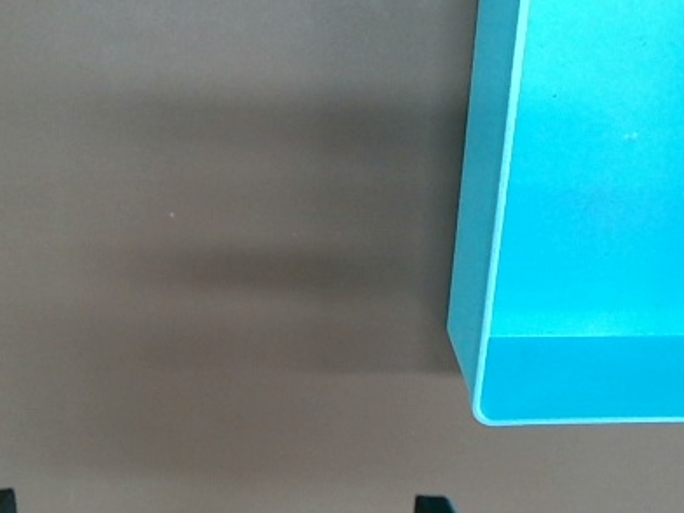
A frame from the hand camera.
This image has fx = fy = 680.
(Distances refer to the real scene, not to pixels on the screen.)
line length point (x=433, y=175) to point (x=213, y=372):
216 mm
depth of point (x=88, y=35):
414 mm
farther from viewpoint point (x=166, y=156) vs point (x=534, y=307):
point (x=534, y=307)
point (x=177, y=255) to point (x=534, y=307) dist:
264 mm
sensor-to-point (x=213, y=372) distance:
503 mm
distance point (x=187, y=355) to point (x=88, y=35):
234 mm
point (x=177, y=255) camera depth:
469 mm
